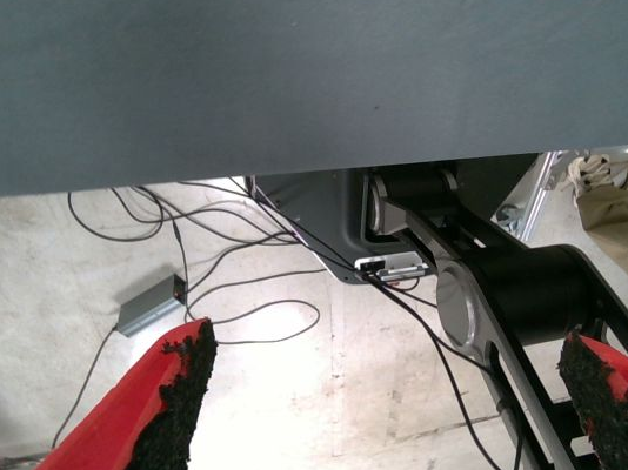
Between the spot at pixel (17,24) and the spot at pixel (127,207), the object deeper in the scene is the spot at pixel (127,207).
Comparing the spot at pixel (363,316) and the spot at pixel (600,167), the smaller distance from the camera belongs to the spot at pixel (600,167).
The camera is separated from the spot at pixel (550,96) by 0.22 m.
Between the spot at pixel (238,253) and the spot at pixel (505,347), the greater distance from the camera belongs to the spot at pixel (238,253).
The straight-line distance between the spot at pixel (600,167) and the spot at pixel (17,24) is 1.56 m.
